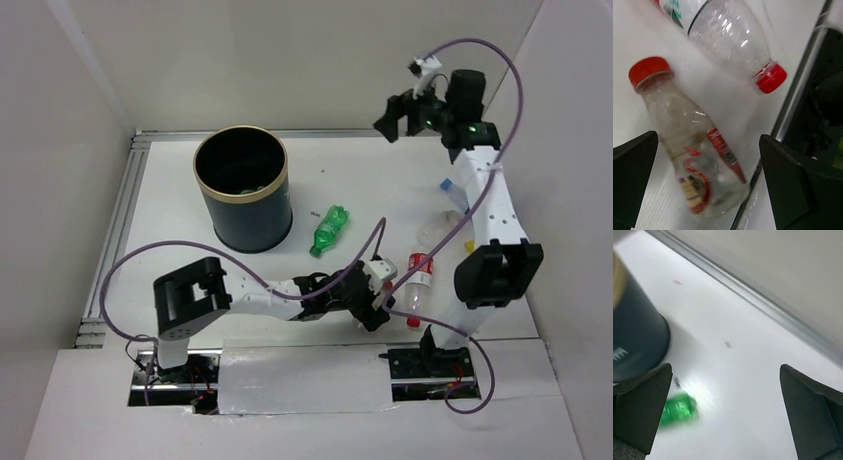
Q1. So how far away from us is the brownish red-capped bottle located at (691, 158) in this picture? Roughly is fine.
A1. Depth: 15 cm.

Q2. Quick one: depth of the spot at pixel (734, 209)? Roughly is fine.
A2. Somewhere near 20 cm.

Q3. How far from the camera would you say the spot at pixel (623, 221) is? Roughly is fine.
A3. Looks like 9 cm.

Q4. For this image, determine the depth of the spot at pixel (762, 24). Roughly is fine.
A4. Approximately 24 cm.

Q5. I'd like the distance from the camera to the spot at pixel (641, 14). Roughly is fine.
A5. 20 cm.

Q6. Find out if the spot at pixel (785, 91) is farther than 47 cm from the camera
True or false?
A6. false

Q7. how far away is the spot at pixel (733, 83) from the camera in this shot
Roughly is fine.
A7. About 22 cm.

